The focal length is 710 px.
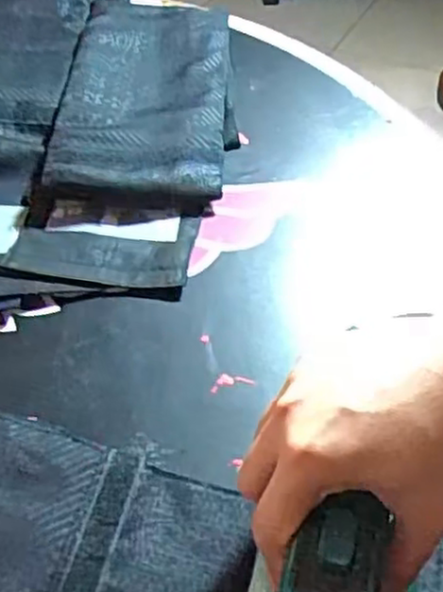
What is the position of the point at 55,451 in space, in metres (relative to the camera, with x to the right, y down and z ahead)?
(-0.098, 0.091, 0.426)

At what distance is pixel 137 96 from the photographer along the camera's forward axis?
62.3 cm

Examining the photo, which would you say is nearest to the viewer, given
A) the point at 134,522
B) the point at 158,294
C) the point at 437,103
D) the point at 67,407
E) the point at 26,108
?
the point at 134,522

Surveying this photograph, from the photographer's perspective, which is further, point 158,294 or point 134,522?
point 158,294

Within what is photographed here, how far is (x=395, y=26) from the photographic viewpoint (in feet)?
5.86

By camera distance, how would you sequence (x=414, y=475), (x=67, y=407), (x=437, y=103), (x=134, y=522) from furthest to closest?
(x=437, y=103) > (x=67, y=407) > (x=134, y=522) > (x=414, y=475)

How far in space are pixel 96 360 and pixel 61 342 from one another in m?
0.03

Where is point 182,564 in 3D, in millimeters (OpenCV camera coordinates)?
(-21, 143, 399)

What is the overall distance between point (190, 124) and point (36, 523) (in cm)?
34.3

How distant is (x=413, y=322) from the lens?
434mm

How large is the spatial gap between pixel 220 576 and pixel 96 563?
0.217 feet

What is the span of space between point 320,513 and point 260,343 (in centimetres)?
17.5

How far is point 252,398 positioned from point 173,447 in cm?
5.9

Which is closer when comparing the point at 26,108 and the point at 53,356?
the point at 53,356

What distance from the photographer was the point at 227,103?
0.63 m

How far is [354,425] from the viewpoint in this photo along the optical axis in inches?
12.57

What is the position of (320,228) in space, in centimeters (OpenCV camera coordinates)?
(7.7, -5.3, 56.1)

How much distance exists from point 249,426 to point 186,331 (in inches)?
3.28

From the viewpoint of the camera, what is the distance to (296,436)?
1.067 ft

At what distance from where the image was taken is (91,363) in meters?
0.49

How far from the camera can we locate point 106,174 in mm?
550

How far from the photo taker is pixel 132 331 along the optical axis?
19.71 inches

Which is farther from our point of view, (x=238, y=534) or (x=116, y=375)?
(x=116, y=375)
